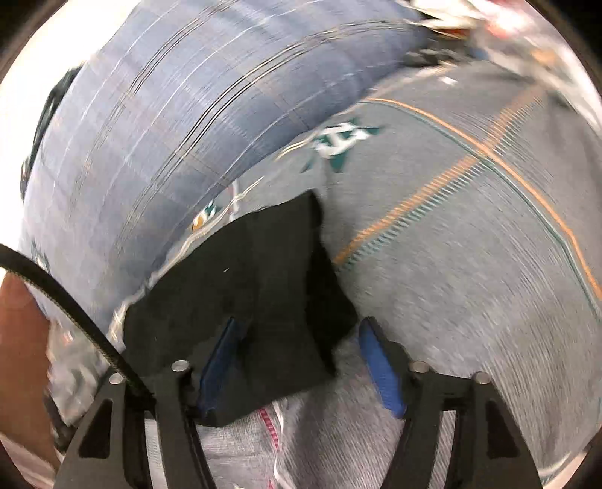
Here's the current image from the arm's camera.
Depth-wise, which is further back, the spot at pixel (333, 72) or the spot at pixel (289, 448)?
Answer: Probably the spot at pixel (333, 72).
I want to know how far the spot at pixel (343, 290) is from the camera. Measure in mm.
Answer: That's 153 millimetres.
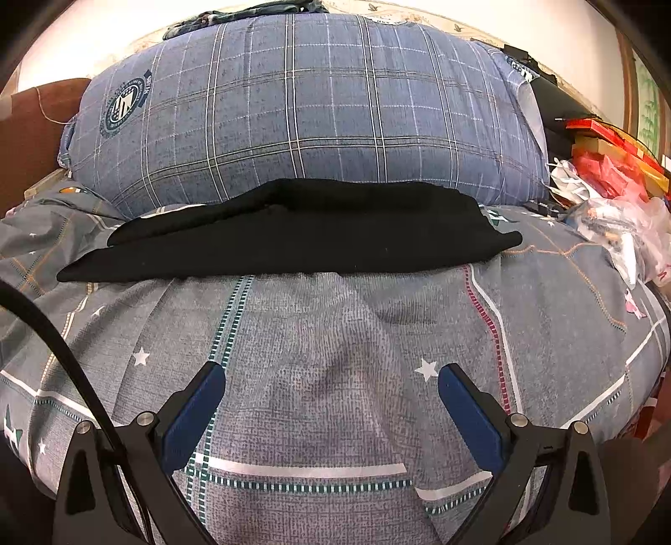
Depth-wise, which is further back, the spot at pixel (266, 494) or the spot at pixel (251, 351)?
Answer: Probably the spot at pixel (251, 351).
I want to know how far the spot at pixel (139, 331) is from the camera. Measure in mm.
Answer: That's 170 millimetres.
